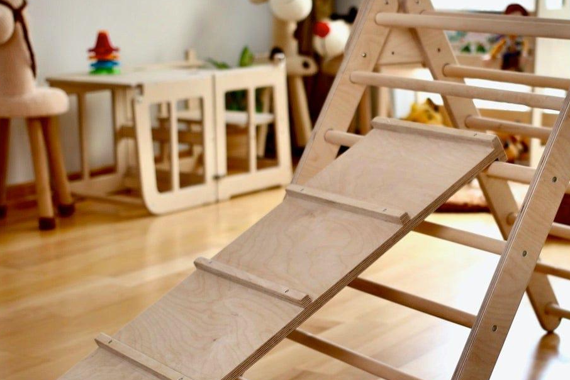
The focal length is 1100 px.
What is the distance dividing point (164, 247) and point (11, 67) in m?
0.82

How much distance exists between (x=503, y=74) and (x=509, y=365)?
74cm

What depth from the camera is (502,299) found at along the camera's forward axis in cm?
178

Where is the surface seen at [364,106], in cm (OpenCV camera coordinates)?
(36, -38, 494)

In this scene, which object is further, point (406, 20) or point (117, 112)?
point (117, 112)

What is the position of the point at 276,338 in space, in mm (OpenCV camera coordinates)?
(-13, 245, 1807)

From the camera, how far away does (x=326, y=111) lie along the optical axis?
7.58 feet

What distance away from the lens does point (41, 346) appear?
8.95 ft

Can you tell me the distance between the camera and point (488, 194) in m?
2.47

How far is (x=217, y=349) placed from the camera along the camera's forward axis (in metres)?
1.85

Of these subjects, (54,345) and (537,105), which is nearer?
(537,105)

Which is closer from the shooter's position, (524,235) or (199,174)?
(524,235)

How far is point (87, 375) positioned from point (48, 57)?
2545mm

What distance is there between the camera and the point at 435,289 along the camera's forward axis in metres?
3.08

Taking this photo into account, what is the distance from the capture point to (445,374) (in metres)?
2.47

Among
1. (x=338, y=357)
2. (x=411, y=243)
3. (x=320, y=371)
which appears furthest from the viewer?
(x=411, y=243)

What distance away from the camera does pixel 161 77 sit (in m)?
4.14

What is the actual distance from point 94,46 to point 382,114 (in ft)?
4.02

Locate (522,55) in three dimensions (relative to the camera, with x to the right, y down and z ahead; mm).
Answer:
(977, -556, 4467)

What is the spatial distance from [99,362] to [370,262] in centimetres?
53

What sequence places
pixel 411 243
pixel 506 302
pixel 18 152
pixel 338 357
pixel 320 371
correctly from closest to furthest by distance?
pixel 506 302 → pixel 338 357 → pixel 320 371 → pixel 411 243 → pixel 18 152

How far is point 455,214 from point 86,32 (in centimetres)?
164

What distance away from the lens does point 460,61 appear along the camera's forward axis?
4660 mm
